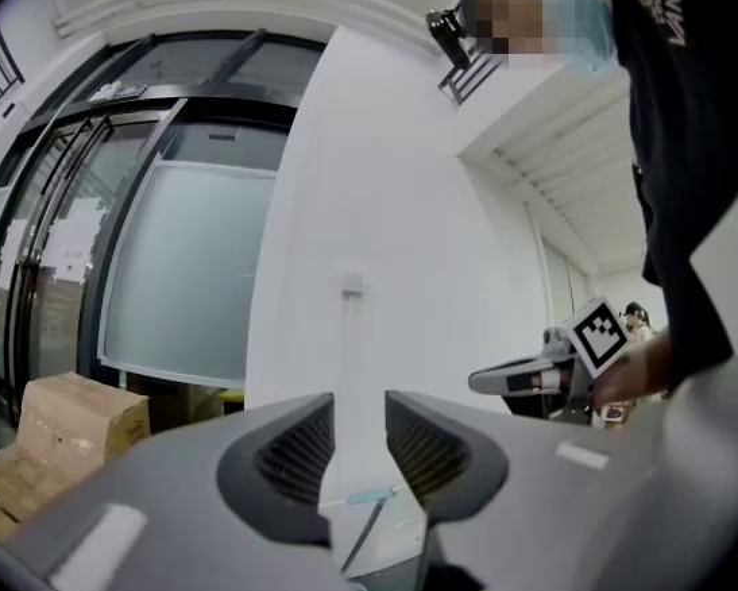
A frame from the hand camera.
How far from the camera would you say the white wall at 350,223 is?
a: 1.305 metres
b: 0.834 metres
b
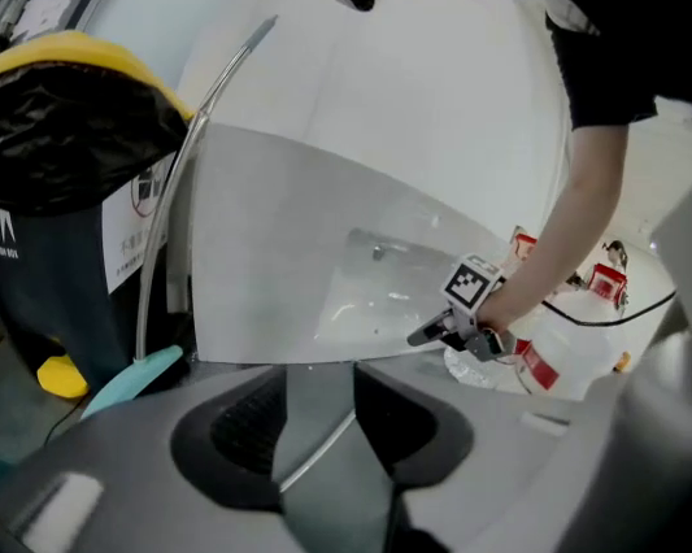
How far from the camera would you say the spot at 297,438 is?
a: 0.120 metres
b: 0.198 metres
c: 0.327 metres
c
